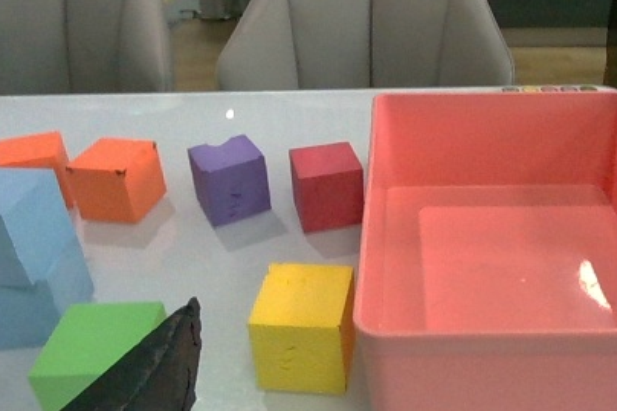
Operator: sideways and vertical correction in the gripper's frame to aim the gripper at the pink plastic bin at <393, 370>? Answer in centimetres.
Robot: 0.1 centimeters left, 18.7 centimeters down.
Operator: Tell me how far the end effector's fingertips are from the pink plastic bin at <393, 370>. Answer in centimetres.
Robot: Roughly 24.5 centimeters.
